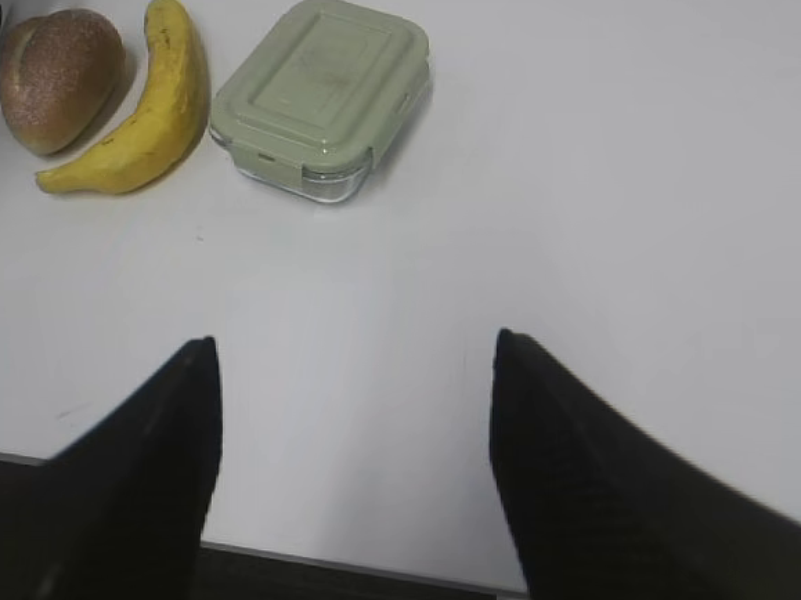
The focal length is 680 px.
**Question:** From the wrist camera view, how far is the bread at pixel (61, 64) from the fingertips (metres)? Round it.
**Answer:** 0.38

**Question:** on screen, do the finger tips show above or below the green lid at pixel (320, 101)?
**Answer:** below

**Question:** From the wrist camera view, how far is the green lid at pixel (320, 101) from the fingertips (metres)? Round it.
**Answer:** 0.30

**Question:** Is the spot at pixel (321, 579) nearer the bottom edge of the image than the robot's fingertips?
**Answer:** yes

